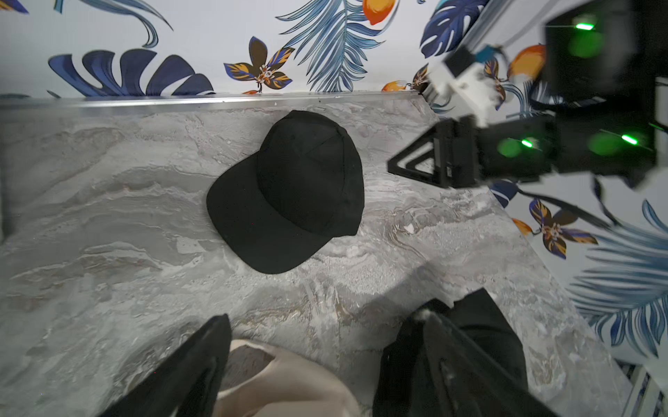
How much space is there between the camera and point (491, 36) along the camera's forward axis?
580mm

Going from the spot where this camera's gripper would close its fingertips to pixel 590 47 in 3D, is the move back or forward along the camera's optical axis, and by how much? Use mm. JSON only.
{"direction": "forward", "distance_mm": 59}

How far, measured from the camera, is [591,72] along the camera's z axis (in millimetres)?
159

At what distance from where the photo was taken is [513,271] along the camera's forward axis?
0.470 m

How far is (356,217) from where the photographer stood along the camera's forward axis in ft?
1.090

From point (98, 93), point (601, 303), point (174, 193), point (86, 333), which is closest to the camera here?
point (86, 333)

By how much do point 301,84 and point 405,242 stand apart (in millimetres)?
386

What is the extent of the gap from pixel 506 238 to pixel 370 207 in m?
0.331

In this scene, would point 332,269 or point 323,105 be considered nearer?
point 332,269

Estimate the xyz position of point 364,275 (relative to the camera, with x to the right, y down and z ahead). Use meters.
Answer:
(0.054, 0.113, 0.362)

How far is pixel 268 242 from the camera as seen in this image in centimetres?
32.6

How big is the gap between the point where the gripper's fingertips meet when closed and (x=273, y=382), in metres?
0.194

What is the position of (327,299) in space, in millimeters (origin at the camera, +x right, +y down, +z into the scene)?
(-2, 134, 327)

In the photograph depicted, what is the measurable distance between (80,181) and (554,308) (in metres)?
0.808

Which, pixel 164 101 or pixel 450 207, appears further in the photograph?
pixel 450 207

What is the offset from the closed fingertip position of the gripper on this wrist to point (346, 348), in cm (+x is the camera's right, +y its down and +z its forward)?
(2.3, 13.4, 21.0)

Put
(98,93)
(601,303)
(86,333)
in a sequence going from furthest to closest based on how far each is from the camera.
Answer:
(601,303) > (98,93) > (86,333)

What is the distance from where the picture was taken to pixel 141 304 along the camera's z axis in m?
0.258

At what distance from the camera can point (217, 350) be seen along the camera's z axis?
0.087m

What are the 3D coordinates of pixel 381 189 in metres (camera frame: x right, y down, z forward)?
(0.104, -0.015, 0.459)

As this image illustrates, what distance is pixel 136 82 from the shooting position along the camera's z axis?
37.8cm

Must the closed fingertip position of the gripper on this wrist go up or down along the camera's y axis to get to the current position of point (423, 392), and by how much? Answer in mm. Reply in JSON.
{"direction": "down", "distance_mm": 122}

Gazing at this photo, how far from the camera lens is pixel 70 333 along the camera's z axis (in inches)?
9.07

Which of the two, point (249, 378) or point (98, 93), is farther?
point (98, 93)

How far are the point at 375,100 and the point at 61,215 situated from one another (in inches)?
23.86

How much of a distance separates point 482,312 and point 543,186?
43.2cm

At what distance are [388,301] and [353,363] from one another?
9.6cm
